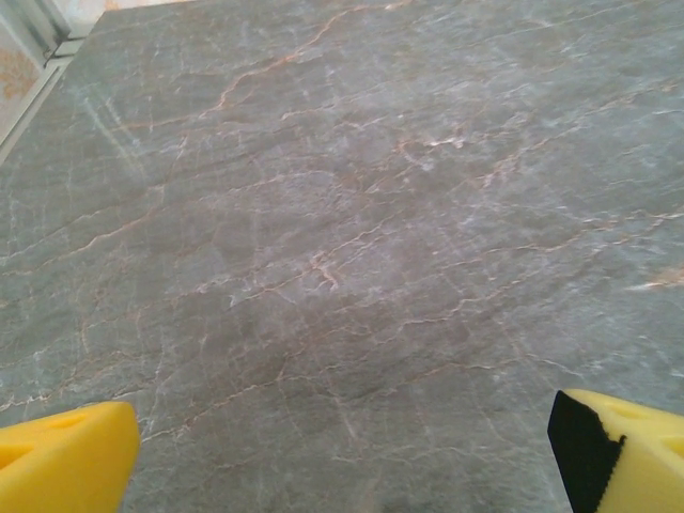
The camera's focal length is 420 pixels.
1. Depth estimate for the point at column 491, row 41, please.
Estimated at 290 millimetres.
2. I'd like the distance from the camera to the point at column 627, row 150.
About 220 millimetres from the camera.
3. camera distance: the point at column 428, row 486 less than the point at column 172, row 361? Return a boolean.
True
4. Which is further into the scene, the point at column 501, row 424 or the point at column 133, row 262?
I think the point at column 133, row 262.
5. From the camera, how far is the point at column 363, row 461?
The camera is 154 millimetres from the point at column 363, row 461.
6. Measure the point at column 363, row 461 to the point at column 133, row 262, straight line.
Somewhere around 153 millimetres.
